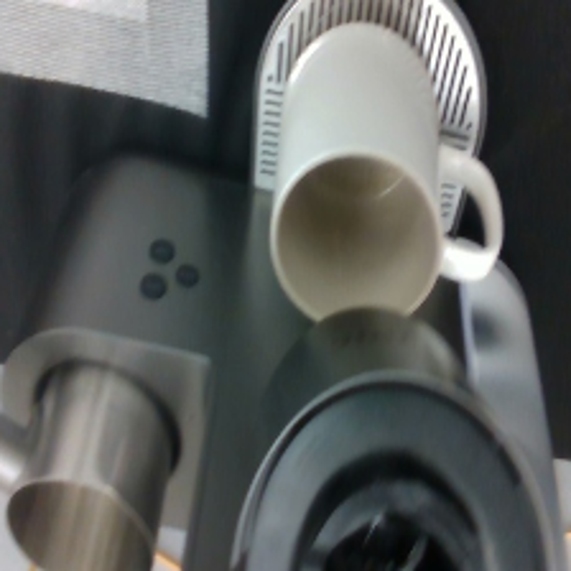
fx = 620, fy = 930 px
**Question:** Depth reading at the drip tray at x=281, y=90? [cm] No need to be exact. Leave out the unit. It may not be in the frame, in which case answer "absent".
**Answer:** 41

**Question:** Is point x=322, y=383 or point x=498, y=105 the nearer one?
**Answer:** point x=322, y=383

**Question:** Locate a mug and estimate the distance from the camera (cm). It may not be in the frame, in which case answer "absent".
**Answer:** x=365, y=230, 42 cm

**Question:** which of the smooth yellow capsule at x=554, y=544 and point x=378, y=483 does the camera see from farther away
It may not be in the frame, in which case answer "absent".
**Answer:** absent

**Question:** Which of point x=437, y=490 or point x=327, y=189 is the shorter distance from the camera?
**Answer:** point x=437, y=490

